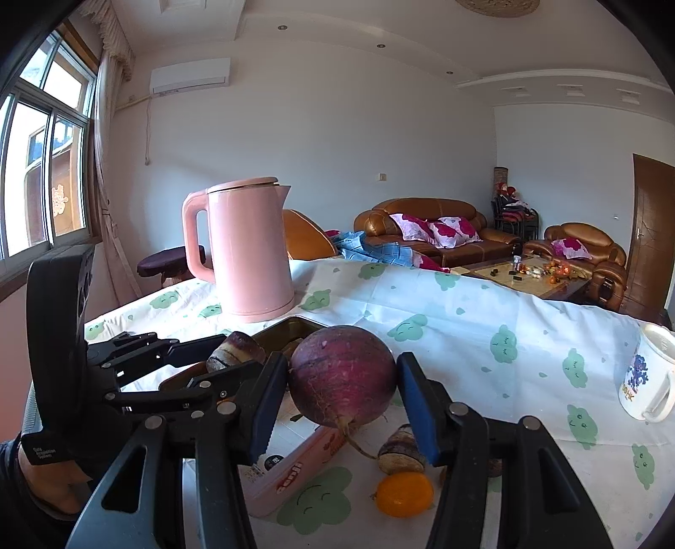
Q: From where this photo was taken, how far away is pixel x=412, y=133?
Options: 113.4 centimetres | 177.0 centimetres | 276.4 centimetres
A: 276.4 centimetres
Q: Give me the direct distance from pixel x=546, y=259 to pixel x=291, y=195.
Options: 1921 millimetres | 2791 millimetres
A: 2791 millimetres
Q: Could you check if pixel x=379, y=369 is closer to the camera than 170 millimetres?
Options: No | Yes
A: Yes
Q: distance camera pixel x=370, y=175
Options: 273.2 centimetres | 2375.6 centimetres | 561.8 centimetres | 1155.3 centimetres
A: 273.2 centimetres
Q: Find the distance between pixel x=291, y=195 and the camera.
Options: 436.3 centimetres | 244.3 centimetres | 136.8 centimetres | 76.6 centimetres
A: 244.3 centimetres
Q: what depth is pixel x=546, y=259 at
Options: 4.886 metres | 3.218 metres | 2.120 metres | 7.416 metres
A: 2.120 metres
